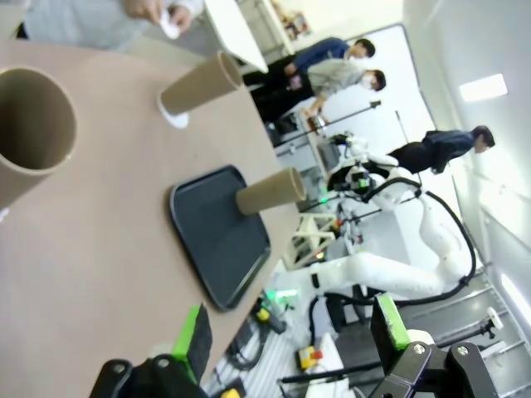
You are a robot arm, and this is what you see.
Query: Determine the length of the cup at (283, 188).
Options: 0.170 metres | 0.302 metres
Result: 0.170 metres
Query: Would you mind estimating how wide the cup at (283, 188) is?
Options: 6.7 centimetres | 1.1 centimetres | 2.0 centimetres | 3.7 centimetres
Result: 6.7 centimetres
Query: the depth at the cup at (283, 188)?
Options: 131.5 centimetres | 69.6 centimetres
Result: 69.6 centimetres
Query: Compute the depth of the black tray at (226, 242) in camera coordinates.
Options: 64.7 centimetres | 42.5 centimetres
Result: 64.7 centimetres
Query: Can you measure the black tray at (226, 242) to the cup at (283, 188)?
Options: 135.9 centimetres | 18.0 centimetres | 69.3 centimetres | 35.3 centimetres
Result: 18.0 centimetres
